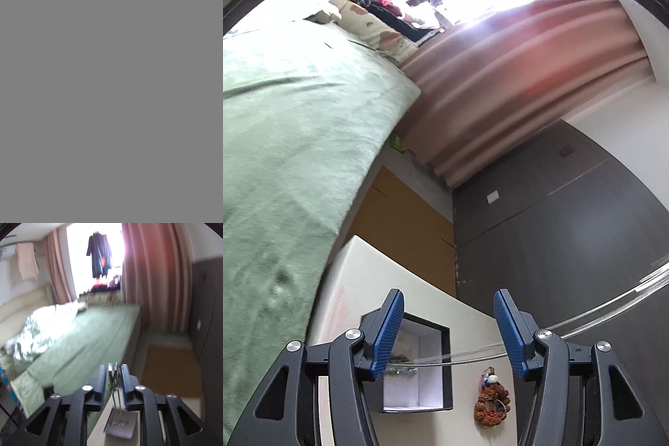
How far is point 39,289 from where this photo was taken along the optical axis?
1.75 meters

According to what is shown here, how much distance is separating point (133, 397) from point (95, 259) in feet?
6.99

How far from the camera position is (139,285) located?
137.0 centimetres

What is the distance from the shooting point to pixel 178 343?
51.64 inches

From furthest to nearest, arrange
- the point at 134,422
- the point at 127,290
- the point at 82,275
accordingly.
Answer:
the point at 82,275
the point at 127,290
the point at 134,422

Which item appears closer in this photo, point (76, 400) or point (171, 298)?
point (76, 400)

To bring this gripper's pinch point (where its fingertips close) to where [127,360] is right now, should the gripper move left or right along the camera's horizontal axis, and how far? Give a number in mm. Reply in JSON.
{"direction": "right", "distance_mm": 116}

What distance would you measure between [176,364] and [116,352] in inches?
31.23

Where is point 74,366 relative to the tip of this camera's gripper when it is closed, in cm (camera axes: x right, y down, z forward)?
(-23.8, 16.0, 49.6)

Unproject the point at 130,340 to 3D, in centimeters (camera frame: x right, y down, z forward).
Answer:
(15.5, 4.6, 84.7)

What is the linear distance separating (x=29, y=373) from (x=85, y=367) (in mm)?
477

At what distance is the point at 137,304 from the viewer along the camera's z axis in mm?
1544

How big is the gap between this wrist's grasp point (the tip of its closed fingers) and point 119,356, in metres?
0.55

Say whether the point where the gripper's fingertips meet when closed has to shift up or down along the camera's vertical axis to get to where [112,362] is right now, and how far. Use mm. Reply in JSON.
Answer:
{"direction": "down", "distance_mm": 121}

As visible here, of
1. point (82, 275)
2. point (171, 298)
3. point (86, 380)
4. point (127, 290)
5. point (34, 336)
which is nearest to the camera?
point (86, 380)

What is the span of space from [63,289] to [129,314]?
145.4cm

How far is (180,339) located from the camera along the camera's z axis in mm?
1377

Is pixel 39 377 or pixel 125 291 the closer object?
pixel 39 377

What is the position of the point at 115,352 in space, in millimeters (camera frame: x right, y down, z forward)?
(24, 121, 700)

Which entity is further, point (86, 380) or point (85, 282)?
point (85, 282)

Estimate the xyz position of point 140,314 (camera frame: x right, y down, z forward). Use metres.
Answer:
(0.399, -0.274, 1.407)

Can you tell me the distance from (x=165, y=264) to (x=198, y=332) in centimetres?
96.8

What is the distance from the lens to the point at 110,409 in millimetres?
366

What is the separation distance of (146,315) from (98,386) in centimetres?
163.0

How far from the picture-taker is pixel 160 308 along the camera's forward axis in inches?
54.30

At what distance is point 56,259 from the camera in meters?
1.48

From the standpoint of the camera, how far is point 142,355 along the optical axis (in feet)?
4.08
